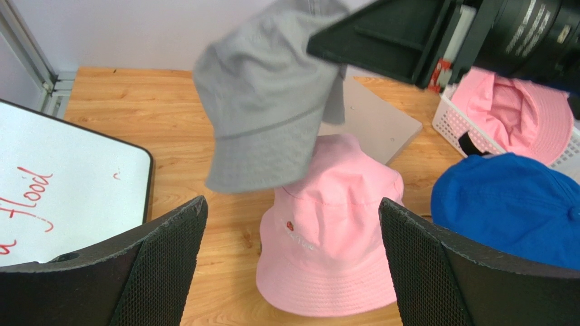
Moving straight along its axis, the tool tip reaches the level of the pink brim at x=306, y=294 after 2.8 cm.
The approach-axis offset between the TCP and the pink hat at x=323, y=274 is 4.5 cm.
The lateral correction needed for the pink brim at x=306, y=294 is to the right.
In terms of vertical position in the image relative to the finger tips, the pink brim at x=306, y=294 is further down.
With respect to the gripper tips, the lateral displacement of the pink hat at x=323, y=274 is 3.5 cm to the right.
